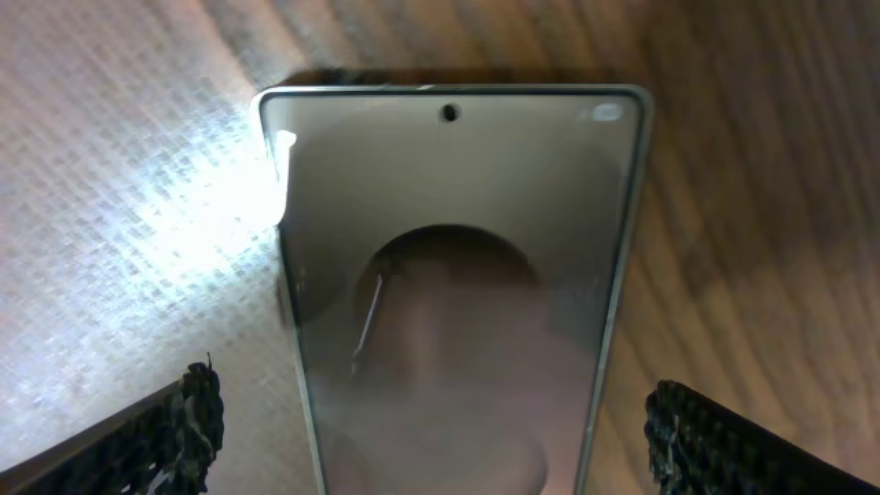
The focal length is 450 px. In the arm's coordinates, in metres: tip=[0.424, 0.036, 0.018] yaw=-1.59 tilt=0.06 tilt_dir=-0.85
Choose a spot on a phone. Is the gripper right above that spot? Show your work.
Phone: pixel (459, 186)
Going straight down, the gripper lands at: (435, 337)
Error right in the image ≈ 0.005 m
Error up in the image ≈ 0.042 m
Image right, in the arm's axes = (cos(yaw), sin(yaw)) = (cos(-1.59), sin(-1.59)) = (-0.019, -1.000)
Image up, in the arm's axes = (-sin(yaw), cos(yaw)) = (1.000, -0.019)
Move = error right × image right + error up × image up = 0.005 × (-0.019, -1.000) + 0.042 × (1.000, -0.019) = (0.042, -0.006) m
Goal = tip + move = (0.424, 0.036) + (0.042, -0.006) = (0.466, 0.030) m
Distance to move = √(0.042² + (-0.006)²) = 0.042 m
Lined up (within 0.02 m)? 0.042 ≥ 0.02, so no
